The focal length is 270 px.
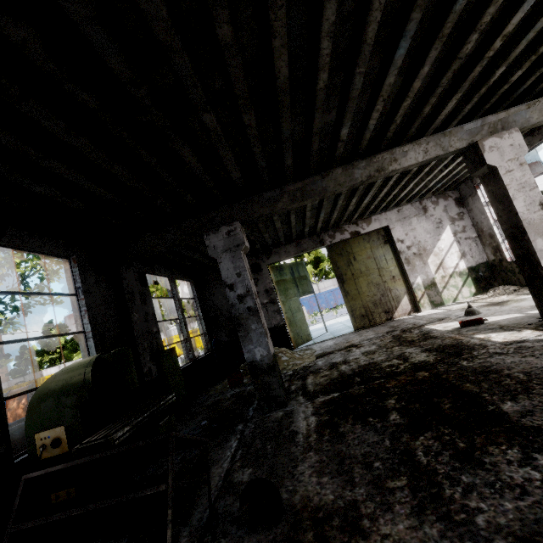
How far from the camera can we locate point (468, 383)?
4047mm

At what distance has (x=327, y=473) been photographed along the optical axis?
3014 mm

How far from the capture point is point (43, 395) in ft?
11.4

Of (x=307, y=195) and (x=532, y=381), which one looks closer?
(x=532, y=381)

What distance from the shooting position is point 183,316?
9836mm

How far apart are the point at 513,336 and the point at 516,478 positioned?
4.19 metres

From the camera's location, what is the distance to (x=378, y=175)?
5.81 m

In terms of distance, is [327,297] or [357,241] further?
[327,297]

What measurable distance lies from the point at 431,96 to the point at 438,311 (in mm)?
8026

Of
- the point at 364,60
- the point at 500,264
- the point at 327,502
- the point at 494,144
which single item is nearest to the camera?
the point at 327,502

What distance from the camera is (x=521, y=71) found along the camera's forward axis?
15.3ft

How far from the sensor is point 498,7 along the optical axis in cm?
344

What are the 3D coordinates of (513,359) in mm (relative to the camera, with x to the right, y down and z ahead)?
(3889, 1410, 4359)

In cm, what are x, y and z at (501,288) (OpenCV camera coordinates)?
(828, 60, 980)

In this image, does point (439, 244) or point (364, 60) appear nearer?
point (364, 60)

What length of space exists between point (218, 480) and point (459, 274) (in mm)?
11680

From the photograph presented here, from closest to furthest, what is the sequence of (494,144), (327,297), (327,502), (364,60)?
(327,502) < (364,60) < (494,144) < (327,297)

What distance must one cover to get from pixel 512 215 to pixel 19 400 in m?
19.6

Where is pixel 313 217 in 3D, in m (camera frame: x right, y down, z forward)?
(1.54, -1.98, 9.98)

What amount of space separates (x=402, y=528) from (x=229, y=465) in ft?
8.14

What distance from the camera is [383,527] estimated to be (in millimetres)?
2156

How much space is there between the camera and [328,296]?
31375 millimetres

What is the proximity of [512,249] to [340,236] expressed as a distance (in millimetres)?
6552
